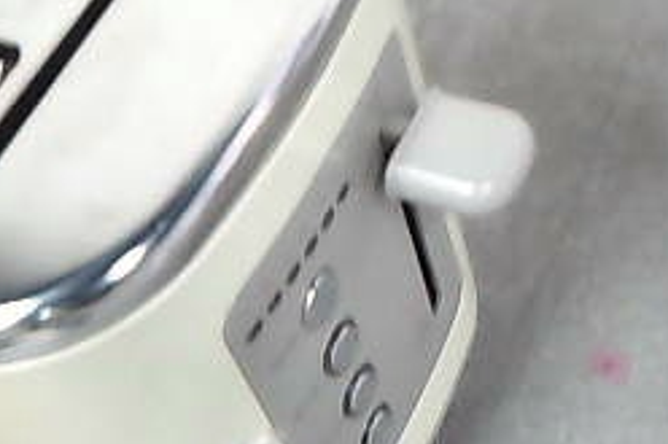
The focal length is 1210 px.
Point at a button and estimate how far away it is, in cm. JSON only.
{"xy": [343, 348], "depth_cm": 27.7}
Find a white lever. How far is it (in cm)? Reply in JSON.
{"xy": [461, 160], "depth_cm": 26.1}
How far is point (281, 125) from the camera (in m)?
0.231
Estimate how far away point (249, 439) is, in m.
0.260
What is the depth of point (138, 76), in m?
0.234
